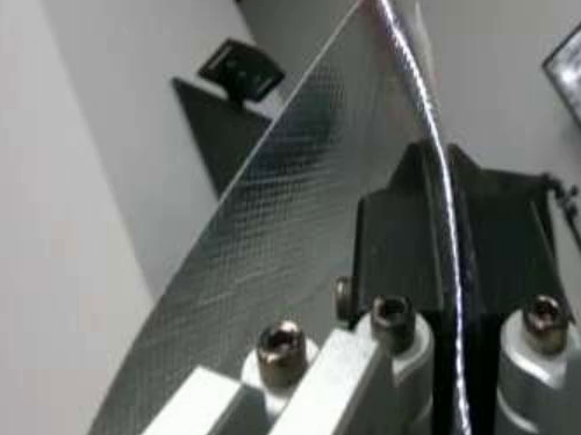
Query: What's the depth of the spot at pixel (x=451, y=29) in this frame?
Result: 270.9 cm
Query: What's the depth of the spot at pixel (x=92, y=365) in this frame?
Result: 108.6 cm
Query: What's the depth of the spot at pixel (x=144, y=297) in this frame?
Result: 104.0 cm
Query: What's the depth of the spot at pixel (x=70, y=224) in this frame?
Result: 112.4 cm
Query: What's the depth of the spot at pixel (x=451, y=13) in this frame?
Result: 271.0 cm
